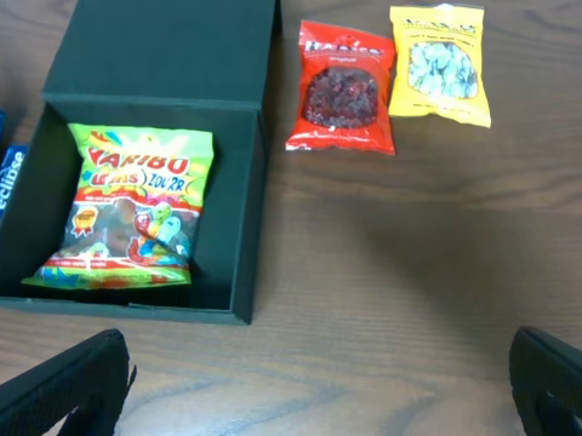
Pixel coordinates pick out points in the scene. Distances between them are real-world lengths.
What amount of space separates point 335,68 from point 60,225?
32.4 cm

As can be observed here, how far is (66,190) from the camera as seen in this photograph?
0.397m

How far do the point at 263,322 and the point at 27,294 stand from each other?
8.07 inches

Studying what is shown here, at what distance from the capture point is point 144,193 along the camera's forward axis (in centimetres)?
38.8

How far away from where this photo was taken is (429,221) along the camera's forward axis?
39.2cm

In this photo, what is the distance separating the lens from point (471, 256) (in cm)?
37.7

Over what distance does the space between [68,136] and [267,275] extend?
9.44 inches

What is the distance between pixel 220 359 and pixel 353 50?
0.357 meters

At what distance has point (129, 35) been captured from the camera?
0.387 m

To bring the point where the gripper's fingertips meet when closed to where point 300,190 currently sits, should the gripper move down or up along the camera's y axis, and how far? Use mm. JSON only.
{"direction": "up", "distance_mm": 63}

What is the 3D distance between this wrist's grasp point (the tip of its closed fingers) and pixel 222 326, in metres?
0.285

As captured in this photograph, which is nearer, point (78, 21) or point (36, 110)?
point (78, 21)

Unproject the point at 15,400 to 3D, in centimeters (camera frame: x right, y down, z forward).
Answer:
(-4.6, 3.0, 6.7)

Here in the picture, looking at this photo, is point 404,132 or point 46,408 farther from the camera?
point 404,132

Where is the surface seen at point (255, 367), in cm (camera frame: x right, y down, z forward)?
(-3.1, 13.2, 35.0)

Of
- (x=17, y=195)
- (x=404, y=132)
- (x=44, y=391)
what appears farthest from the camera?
(x=404, y=132)

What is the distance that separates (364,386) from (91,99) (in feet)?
1.156

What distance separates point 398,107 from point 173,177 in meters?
0.245

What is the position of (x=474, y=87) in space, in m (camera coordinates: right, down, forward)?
(0.202, -0.143, 0.420)

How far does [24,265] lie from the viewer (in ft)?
1.149

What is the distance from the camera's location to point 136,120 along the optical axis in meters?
0.381

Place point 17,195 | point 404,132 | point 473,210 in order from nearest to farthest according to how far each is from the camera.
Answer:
point 17,195, point 473,210, point 404,132

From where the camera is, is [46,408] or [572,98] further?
[572,98]

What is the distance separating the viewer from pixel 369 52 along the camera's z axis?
44.6 cm

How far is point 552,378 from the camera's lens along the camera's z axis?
74 millimetres

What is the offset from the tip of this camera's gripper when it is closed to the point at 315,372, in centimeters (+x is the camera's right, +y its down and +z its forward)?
(1.7, 10.2, 25.2)

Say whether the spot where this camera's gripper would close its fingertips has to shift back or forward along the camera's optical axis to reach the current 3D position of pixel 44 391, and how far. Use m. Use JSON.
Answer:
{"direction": "back", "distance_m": 0.022}
